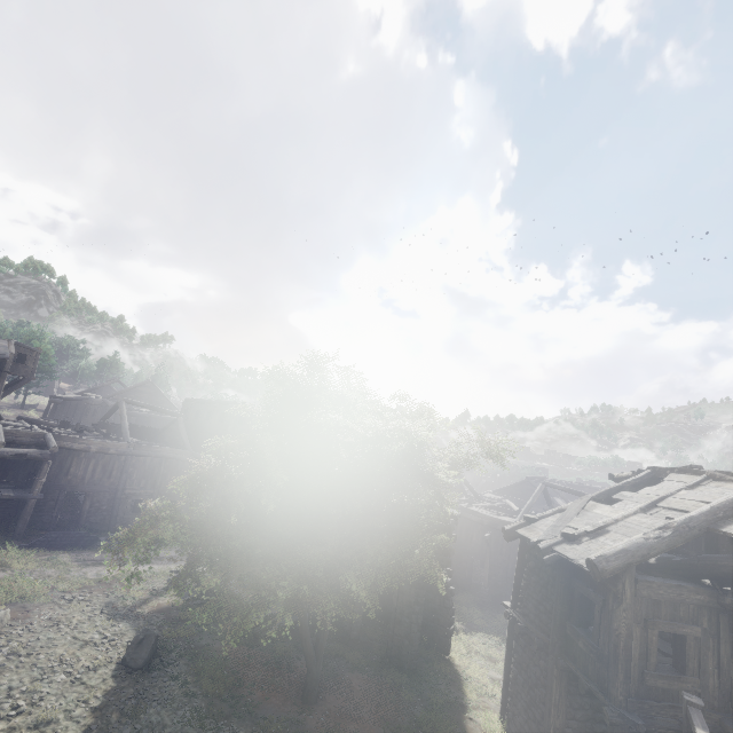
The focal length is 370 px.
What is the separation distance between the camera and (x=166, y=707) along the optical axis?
34.4ft

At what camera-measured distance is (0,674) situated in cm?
1023

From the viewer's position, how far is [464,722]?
41.7ft

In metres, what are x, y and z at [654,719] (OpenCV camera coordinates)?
(6.69, 8.21, 8.52)

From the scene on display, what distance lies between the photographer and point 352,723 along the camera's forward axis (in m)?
11.6

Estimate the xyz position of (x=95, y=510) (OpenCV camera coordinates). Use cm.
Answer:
(-1795, 952, 2428)

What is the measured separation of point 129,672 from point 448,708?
10.9m

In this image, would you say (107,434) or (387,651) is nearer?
(387,651)

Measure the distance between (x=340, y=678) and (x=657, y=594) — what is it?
36.5ft

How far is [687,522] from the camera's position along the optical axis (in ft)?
31.0

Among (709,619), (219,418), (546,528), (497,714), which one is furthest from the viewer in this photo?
(219,418)

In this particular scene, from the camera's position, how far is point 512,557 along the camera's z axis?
2609 centimetres

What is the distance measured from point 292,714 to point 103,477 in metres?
20.7

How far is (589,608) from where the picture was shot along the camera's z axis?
10.6 meters

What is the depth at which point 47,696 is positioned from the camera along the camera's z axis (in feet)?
32.4

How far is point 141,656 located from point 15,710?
3.11 metres

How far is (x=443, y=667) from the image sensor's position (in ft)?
52.7

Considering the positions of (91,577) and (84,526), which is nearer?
(91,577)

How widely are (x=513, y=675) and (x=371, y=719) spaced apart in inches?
199

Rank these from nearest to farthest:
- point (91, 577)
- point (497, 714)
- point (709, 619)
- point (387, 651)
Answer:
point (709, 619) → point (497, 714) → point (387, 651) → point (91, 577)

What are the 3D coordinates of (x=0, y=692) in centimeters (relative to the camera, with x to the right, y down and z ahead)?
(-963, 858, 965)

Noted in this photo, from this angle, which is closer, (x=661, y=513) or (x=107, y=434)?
(x=661, y=513)

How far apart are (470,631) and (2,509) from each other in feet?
91.0
